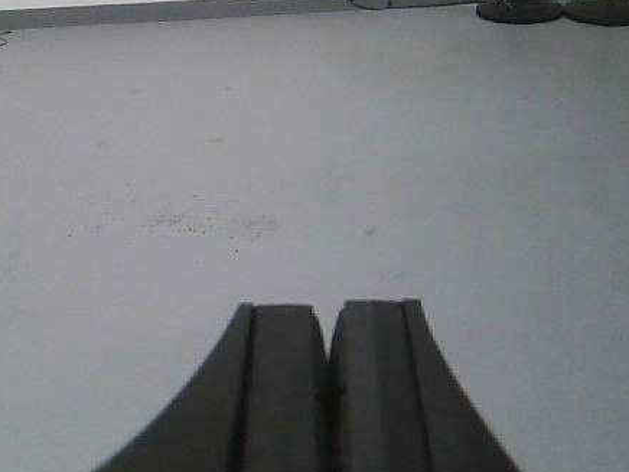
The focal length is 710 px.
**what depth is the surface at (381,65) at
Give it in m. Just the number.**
2.79

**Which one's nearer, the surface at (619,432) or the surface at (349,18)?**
surface at (619,432)

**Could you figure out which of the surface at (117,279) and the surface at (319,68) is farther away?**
surface at (319,68)

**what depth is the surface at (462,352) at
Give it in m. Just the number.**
1.42

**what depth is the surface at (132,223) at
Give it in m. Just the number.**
1.88

